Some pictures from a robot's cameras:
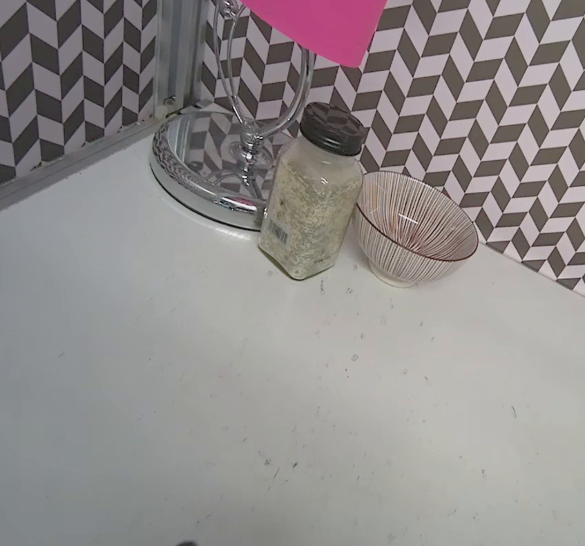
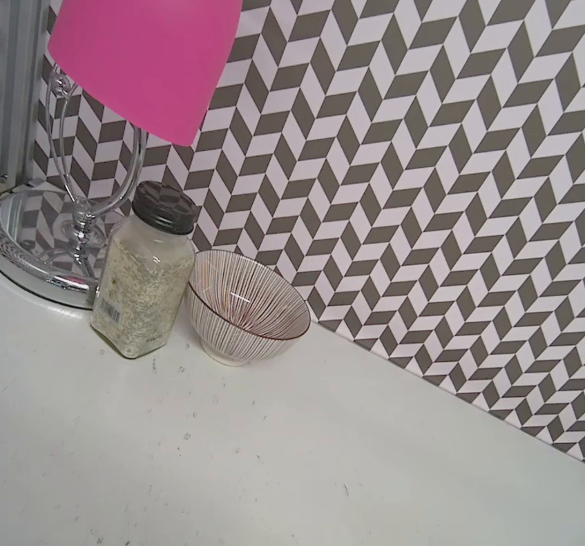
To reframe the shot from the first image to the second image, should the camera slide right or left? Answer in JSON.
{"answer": "right"}
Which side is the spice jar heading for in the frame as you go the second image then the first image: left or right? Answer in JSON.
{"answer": "right"}
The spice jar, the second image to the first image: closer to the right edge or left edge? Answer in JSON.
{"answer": "right edge"}
